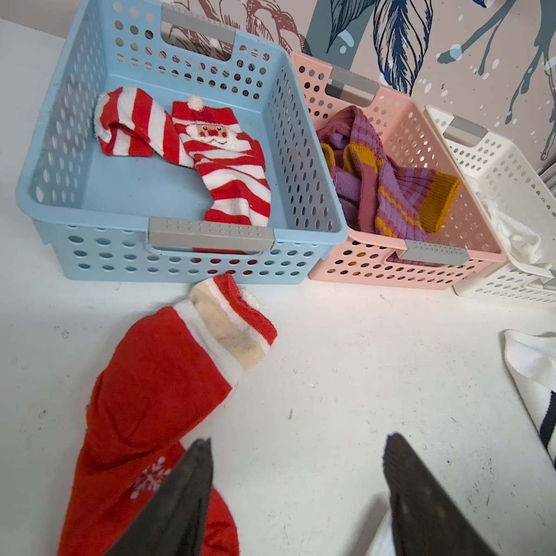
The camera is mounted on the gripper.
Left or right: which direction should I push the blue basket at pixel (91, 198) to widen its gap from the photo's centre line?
left
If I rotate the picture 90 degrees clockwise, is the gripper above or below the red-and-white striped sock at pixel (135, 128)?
below
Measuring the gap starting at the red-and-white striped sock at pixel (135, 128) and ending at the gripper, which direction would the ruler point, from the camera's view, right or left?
right
